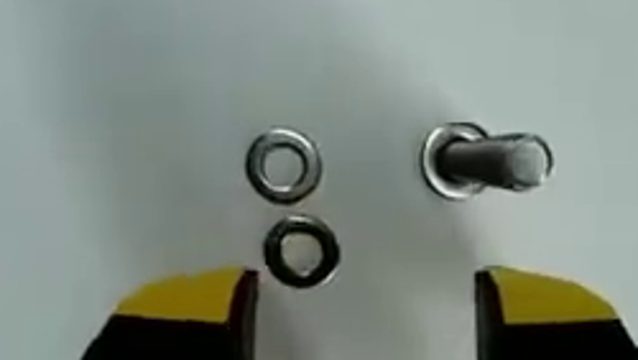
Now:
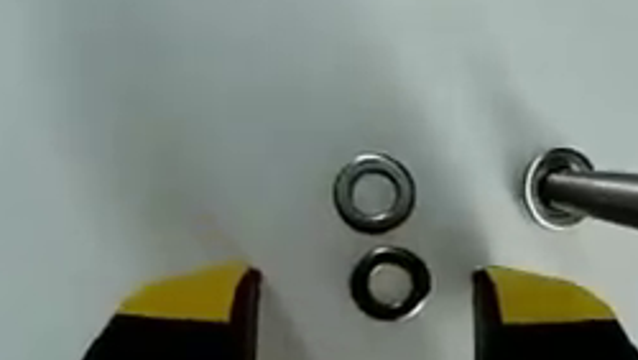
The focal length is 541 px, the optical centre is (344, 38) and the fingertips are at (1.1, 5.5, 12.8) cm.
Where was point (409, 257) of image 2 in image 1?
[318, 227]
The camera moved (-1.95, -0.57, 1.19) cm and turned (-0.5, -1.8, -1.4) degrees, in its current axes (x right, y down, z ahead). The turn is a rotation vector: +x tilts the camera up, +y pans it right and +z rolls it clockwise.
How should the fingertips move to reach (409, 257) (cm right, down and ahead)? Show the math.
Same point in image 1: (318, 227)
Lens distortion: large, but it mostly cancels out here
Corrected for the turn = (318, 227) rotated by (0.5, 1.8, 1.4) degrees = (331, 221)
Parallax in x = 331 - 409 = -78 px
Pixels from centre = 331 - 344 = -13 px
Depth = (focal length * move right - pixels from centre * move ahead) / parallax = (541 * (-1.95) - (-13) * 1.19) / (-78) = (-1054.95 - (-15.47)) / (-78) = -1039.48 / (-78) = 13.3 cm
Right of the camera ~ 1.7 cm
Down from the camera ~ 5.7 cm
Offset = (right, down, depth) - fingertips = (1.7, 5.7, 13.3) - (1.1, 5.5, 12.8) = (0.6, 0.2, 0.5) cm
Is that point where the fingertips would close? yes
